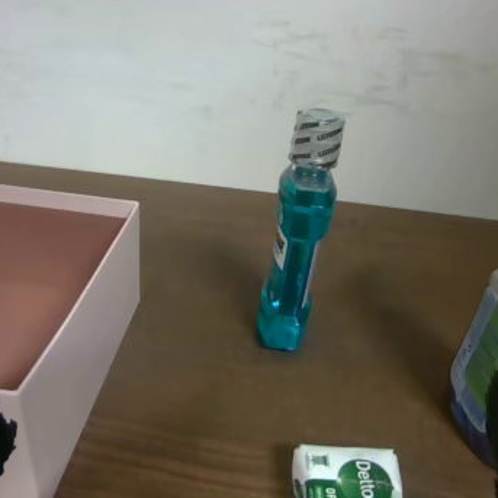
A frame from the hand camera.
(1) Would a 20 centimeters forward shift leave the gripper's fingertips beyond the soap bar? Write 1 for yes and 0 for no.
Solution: 1
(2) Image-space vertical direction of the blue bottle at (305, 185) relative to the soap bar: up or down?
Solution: up
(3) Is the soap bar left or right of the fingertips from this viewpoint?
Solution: right
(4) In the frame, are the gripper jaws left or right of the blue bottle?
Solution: left
